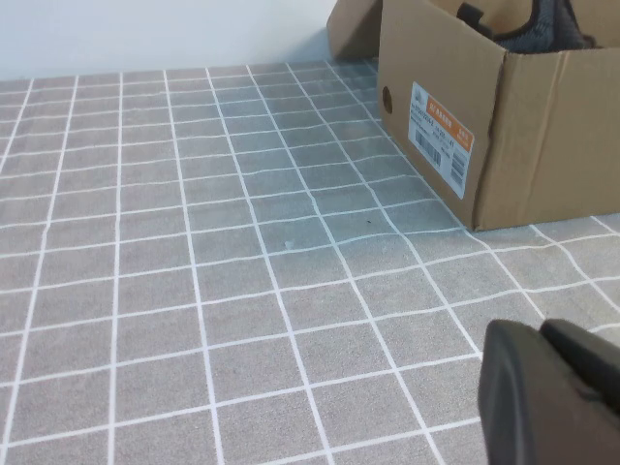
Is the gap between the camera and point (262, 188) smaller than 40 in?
yes
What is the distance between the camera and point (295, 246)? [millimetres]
405
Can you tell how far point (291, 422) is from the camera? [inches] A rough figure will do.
11
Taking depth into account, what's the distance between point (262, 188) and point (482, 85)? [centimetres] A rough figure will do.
18
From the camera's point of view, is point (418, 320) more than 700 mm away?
no
